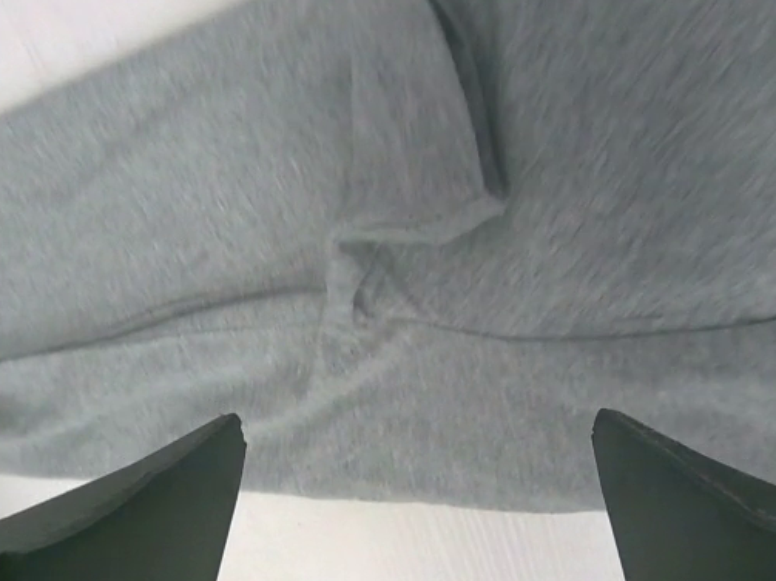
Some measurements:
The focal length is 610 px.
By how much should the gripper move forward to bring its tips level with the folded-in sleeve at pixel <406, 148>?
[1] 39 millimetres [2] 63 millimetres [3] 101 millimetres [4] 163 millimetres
[3]
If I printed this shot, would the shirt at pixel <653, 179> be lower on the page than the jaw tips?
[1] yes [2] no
[2]
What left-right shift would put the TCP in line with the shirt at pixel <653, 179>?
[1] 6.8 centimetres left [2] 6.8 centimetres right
[2]
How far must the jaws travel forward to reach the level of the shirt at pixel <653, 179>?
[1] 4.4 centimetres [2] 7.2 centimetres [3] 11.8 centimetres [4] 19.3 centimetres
[2]
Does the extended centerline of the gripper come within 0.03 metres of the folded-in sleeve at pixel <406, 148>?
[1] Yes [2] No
[1]
